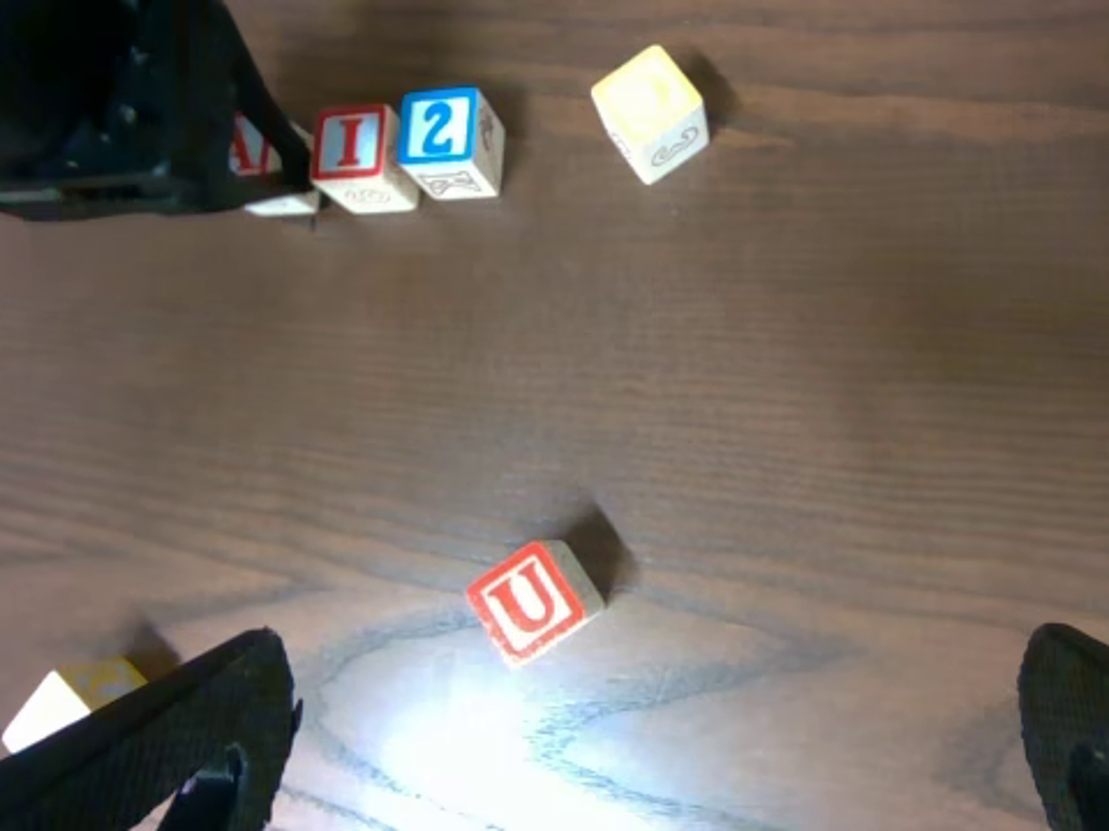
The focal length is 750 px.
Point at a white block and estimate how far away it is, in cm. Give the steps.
Location: (453, 139)
Endpoints: (451, 88), (451, 199)
Apparent size = 199 − 88 = 111 px
Actual size ≈ 4.1 cm
Distance = focal length × actual size ÷ apparent size = 750 × 4.1 ÷ 111 = 27.7 cm
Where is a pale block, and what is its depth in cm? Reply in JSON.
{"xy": [84, 689], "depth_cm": 26.8}
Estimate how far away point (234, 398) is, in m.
0.304
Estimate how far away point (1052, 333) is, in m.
0.254
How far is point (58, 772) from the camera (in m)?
0.064
